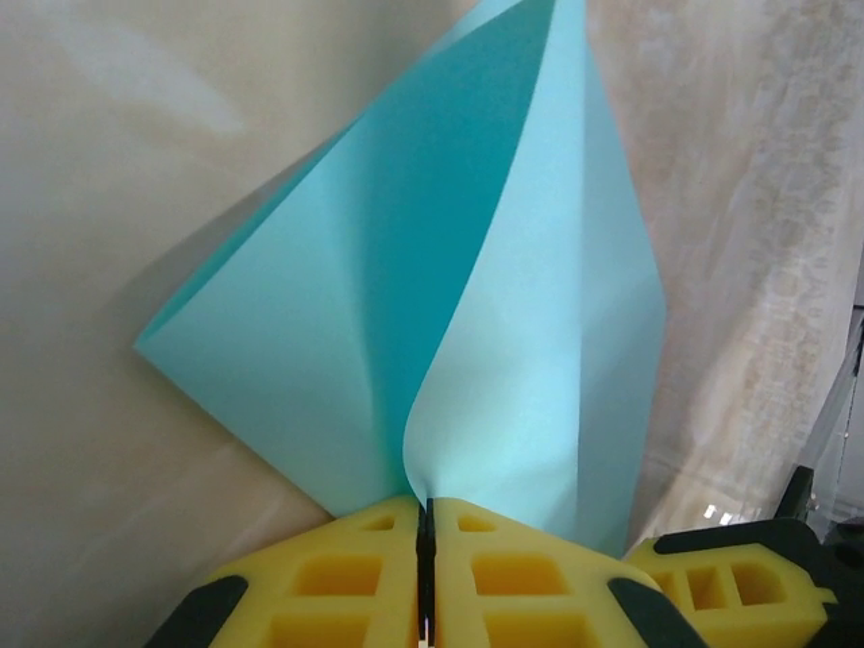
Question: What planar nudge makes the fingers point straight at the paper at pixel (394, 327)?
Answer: 0.5cm left and 3.7cm up, then it's aligned.

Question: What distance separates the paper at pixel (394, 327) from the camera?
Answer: About 7.9cm.

